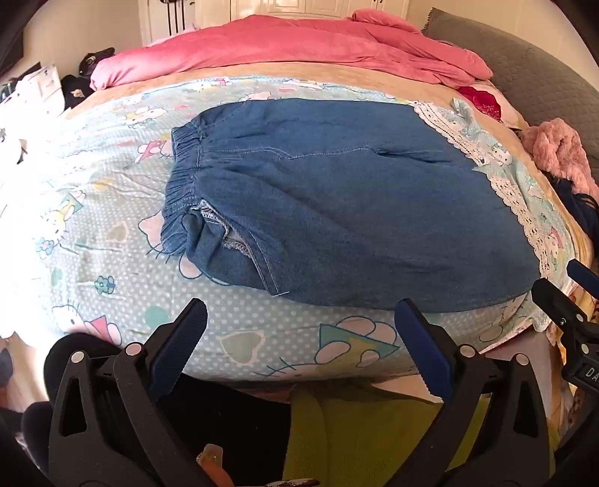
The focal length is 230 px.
Q: Can you tell how far point x=301, y=348 is from the camera?
a) 12.2 inches b) 6.2 inches c) 1.6 inches d) 3.2 inches
A: b)
Q: In the actual world, point x=142, y=260 is how far from point x=434, y=310?
a) 14.8 inches b) 9.9 inches c) 22.1 inches d) 33.0 inches
A: b)
Q: Let me know the depth of point x=226, y=172.
a) 4.1 inches b) 7.9 inches
A: b)
